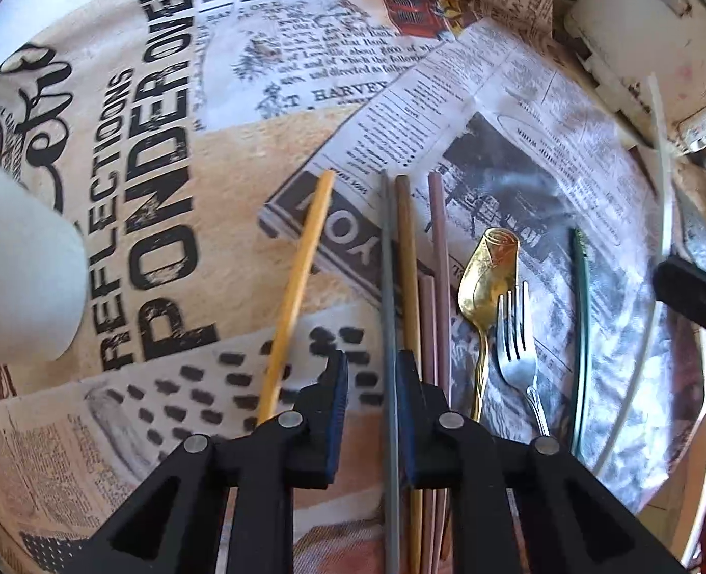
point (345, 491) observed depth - 5 in
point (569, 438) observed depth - 6 in
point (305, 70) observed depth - 6 in
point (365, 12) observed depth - 7 in
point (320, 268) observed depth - 6 in
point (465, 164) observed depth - 6 in
